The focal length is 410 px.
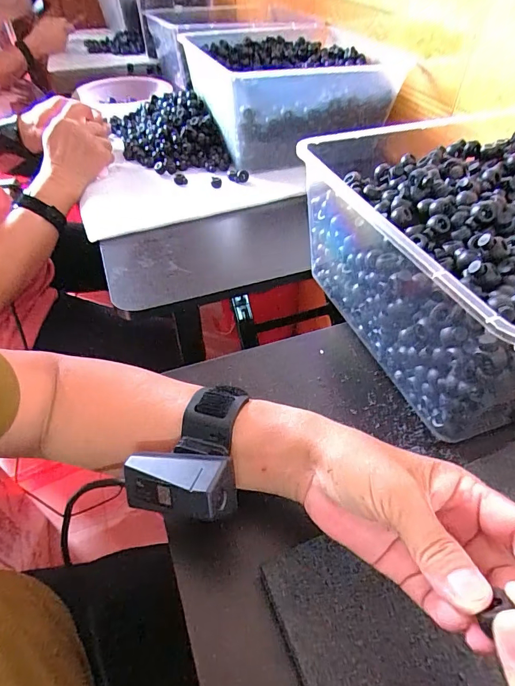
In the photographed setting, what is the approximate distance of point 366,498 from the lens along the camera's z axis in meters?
0.207

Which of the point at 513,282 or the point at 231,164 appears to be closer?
the point at 513,282

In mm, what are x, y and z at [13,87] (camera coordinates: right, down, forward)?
(-682, -714, 1148)

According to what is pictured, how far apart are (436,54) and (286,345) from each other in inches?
23.06

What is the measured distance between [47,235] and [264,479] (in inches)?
20.17

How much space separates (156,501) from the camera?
0.238 m

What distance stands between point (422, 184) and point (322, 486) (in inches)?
10.98

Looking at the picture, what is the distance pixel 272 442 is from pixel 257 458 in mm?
15

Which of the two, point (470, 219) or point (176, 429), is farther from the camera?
point (470, 219)

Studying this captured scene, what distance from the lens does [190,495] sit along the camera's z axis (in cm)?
22.2

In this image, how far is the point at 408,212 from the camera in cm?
34.9

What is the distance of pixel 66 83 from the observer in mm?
1191

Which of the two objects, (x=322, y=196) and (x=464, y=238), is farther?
(x=322, y=196)

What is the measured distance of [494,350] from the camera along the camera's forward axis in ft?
0.806

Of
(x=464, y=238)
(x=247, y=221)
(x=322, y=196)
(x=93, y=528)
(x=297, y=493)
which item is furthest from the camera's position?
(x=93, y=528)

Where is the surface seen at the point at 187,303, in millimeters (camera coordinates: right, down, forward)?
(-79, -45, 466)

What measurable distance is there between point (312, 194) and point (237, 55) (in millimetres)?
565

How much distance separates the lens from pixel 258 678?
0.231m

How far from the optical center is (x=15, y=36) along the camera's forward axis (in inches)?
51.66

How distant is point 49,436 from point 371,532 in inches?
8.80

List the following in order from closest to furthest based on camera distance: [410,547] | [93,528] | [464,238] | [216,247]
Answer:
[410,547], [464,238], [216,247], [93,528]

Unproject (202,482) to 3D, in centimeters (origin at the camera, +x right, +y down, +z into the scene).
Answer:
(-3.0, 7.5, 22.2)

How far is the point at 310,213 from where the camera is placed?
429mm
